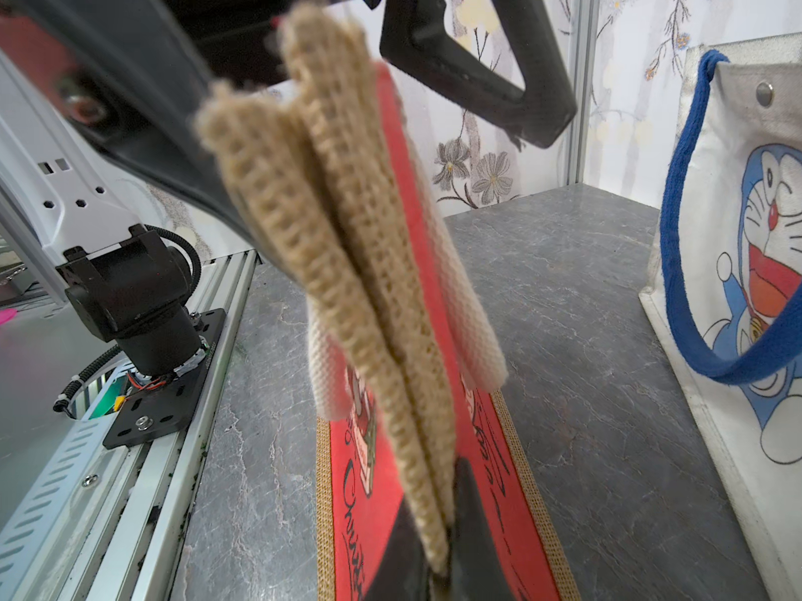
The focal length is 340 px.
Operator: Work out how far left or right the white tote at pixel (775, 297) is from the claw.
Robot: Right 0.202m
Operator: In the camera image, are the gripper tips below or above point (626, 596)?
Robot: Above
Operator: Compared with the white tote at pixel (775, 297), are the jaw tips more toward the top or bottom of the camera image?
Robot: Bottom
